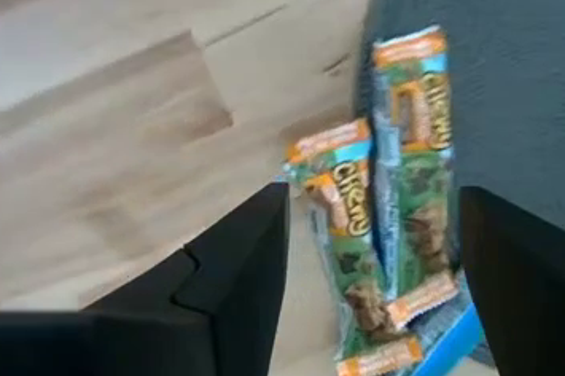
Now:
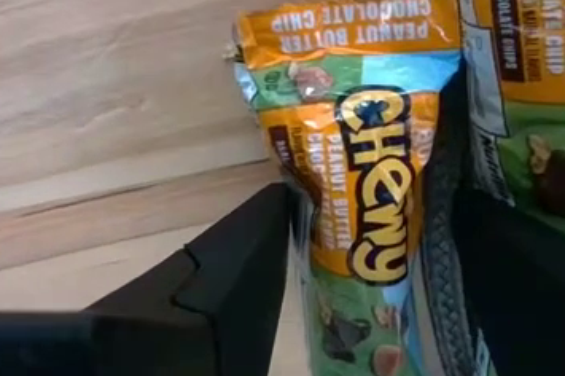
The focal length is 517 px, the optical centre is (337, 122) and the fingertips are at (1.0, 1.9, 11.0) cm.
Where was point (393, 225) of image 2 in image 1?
[361, 212]
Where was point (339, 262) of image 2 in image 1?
[343, 231]
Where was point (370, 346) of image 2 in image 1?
[361, 262]
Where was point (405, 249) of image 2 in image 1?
[367, 219]
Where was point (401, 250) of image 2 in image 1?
[366, 220]
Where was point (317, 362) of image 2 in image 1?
[339, 279]
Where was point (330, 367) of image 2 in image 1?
[345, 278]
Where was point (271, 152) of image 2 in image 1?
[307, 197]
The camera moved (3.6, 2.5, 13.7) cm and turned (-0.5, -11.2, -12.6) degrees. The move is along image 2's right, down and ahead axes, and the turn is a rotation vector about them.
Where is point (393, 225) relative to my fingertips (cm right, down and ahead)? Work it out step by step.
In image 1: (361, 212)
Lens distortion: small
Without the rotation = (361, 212) rotated by (0.5, 11.2, 12.6) degrees = (443, 224)
Shift in x = 443 - 393 = 50 px
Pixels from centre = 443 - 337 = 106 px
Depth = (focal length * move right - pixels from centre * move ahead) / shift = (517 * 3.6 - 106 * 13.7) / 50 = (1861.2 - 1452.2) / 50 = 409 / 50 = 8.2 cm
Right of the camera = (x - centre x) * depth / focal length = (393 - 337) * 8.2 / 517 = 0.9 cm
Down from the camera = (y - centre y) * depth / focal length = (225 - 122) * 8.2 / 517 = 1.6 cm
Offset = (right, down, depth) - fingertips = (0.9, 1.6, 8.2) - (1.0, 1.9, 11.0) = (-0.1, -0.3, -2.8) cm
Between the fingers? maybe
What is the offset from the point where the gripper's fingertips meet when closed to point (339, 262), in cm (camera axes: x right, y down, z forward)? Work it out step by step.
In image 1: (343, 231)
Lens distortion: small
Without the rotation = (343, 231) rotated by (0.5, 11.2, 12.6) degrees = (421, 238)
Shift in x = 421 - 339 = 82 px
Pixels from centre = 421 - 337 = 84 px
Depth = (focal length * move right - pixels from centre * move ahead) / shift = (517 * 3.6 - 84 * 13.7) / 82 = (1861.2 - 1150.8) / 82 = 710.4 / 82 = 8.7 cm
Right of the camera = (x - centre x) * depth / focal length = (339 - 337) * 8.7 / 517 = 0.0 cm
Down from the camera = (y - centre y) * depth / focal length = (262 - 122) * 8.7 / 517 = 2.4 cm
Offset = (right, down, depth) - fingertips = (0.0, 2.4, 8.7) - (1.0, 1.9, 11.0) = (-1.0, 0.5, -2.3) cm
Between the fingers? yes
